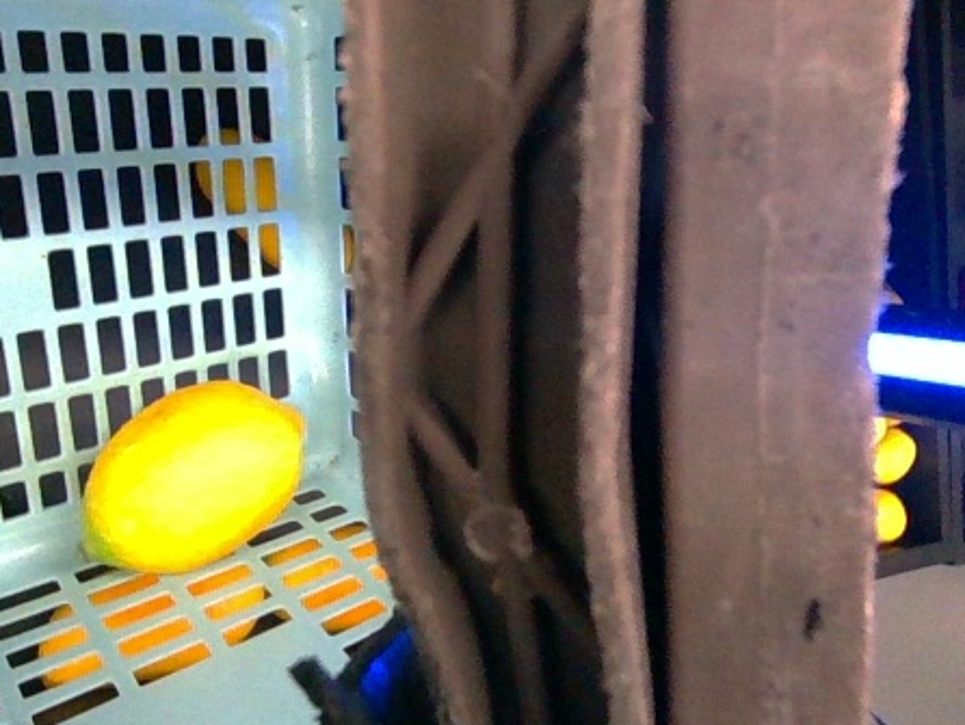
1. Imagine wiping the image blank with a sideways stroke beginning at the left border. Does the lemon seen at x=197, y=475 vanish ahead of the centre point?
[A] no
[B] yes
[B]
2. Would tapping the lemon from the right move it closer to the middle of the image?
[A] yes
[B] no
[B]
